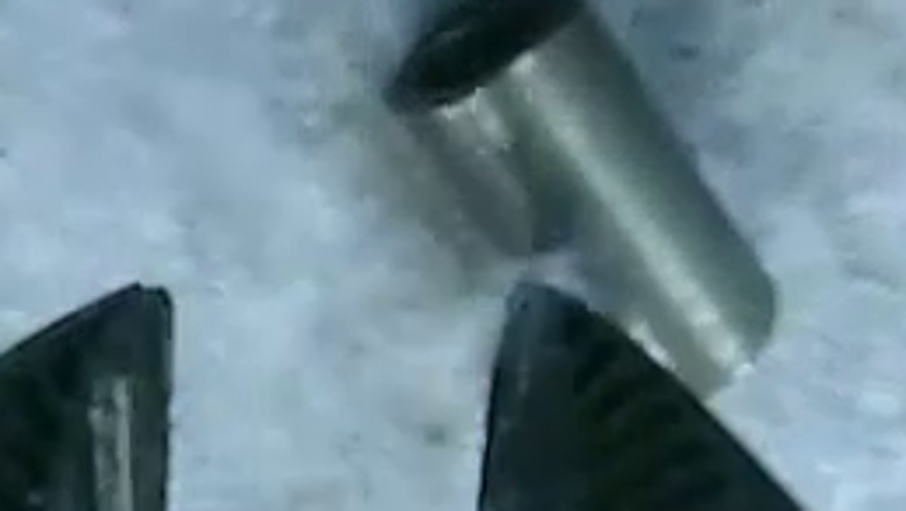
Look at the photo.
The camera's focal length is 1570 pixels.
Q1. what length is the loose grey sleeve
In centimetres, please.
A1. 3.8

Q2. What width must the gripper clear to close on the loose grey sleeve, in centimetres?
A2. 1.7

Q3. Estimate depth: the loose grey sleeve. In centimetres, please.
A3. 12.3

